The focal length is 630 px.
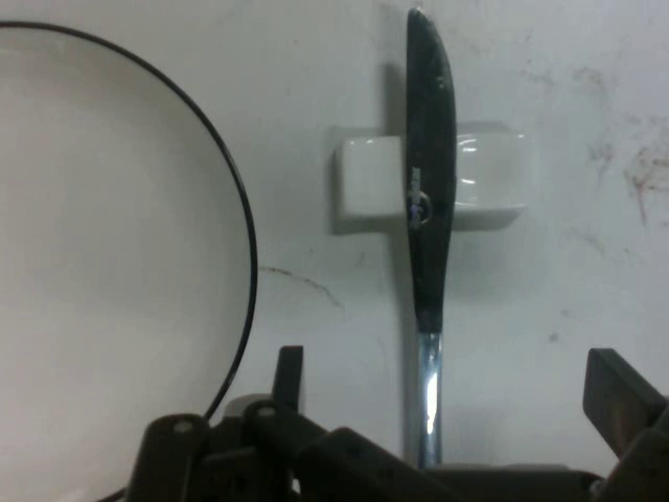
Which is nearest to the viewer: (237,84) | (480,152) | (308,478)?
(308,478)

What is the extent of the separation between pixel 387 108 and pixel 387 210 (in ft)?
0.147

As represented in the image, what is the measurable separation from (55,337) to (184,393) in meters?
0.055

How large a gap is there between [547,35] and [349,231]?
0.110 meters

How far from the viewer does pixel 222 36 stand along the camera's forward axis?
25.5 centimetres

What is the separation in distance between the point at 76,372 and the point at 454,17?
20.4 centimetres

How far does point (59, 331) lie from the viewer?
0.814 ft

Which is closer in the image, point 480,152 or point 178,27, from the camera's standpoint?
point 480,152

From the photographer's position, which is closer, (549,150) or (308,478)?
(308,478)

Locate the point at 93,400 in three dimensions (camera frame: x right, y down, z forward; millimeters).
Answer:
(-93, 58, 246)

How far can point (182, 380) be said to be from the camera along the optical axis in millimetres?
245

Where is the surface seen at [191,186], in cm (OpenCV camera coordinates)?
(-5.6, -2.5, 24.8)

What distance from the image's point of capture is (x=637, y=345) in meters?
0.247

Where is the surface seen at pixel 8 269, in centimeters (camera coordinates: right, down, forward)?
(-12.7, 0.7, 24.9)

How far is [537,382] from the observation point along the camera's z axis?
0.810ft

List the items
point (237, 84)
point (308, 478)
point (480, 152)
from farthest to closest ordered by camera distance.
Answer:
point (237, 84) → point (480, 152) → point (308, 478)

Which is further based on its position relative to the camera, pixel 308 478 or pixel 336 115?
pixel 336 115

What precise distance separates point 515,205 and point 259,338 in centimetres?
11.0

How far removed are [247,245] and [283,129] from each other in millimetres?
55

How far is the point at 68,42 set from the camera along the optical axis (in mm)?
241

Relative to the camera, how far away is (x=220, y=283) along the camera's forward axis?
0.809 feet

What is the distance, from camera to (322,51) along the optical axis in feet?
0.833

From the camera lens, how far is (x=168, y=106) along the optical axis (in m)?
0.242
